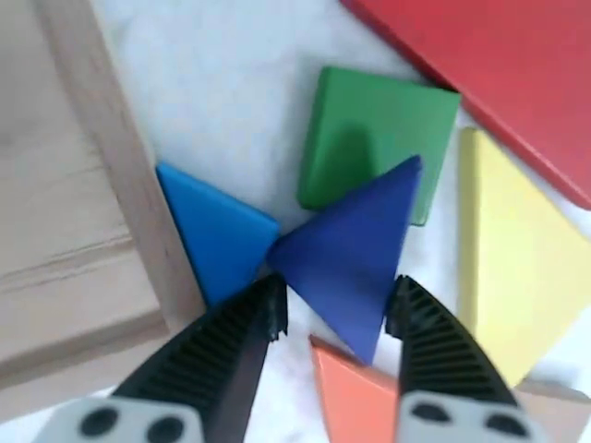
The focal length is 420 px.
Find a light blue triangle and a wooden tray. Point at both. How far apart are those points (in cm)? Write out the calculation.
Light blue triangle: pixel (217, 232), depth ~ 10.8 cm
Wooden tray: pixel (121, 185), depth ~ 10.1 cm
Difference in the image plane ~ 2.4 cm
Depth difference = 10.8 - 10.1 = 0.7 cm
Total distance = sqrt(difference in the image plane**2 + depth difference**2) = sqrt(2.4**2 + 0.7**2) = 2.5 cm
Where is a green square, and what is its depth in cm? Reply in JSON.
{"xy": [369, 129], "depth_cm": 10.7}
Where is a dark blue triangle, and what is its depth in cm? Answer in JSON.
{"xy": [351, 250], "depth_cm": 10.3}
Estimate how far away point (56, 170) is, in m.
0.098
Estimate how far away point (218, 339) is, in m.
0.097
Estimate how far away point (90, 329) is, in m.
0.110
